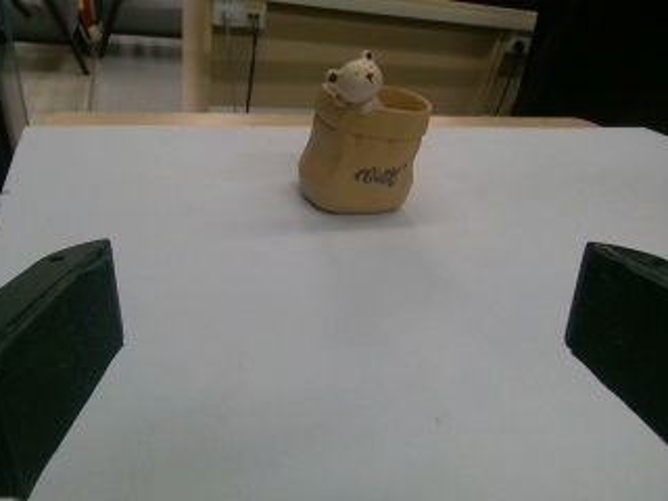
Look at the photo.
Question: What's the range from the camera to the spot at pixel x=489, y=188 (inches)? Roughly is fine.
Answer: Its depth is about 16 inches.

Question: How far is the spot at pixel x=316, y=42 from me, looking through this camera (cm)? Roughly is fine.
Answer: About 163 centimeters from the camera.

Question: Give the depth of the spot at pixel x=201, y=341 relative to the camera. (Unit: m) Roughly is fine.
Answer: It's roughly 0.21 meters from the lens.

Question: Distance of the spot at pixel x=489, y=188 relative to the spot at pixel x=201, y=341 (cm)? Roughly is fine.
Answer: Looks like 31 centimeters.

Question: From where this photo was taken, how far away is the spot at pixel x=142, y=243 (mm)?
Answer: 263 millimeters.

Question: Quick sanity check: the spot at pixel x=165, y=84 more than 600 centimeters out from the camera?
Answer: Nope.

